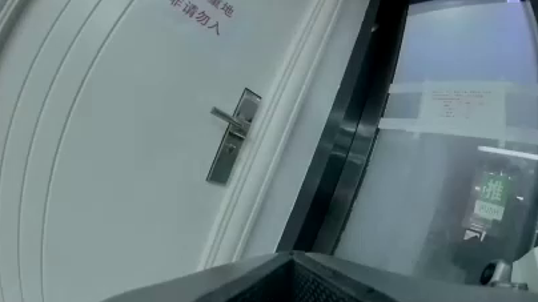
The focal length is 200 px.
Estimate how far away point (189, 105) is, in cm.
54.9
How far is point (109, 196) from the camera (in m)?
0.439
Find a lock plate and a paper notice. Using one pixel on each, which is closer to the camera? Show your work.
Lock plate: at (233, 135), depth ≈ 64.2 cm
Paper notice: at (196, 7), depth ≈ 49.8 cm
Depths: 49.8 < 64.2
Closer to the camera: paper notice
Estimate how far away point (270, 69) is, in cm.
70.0
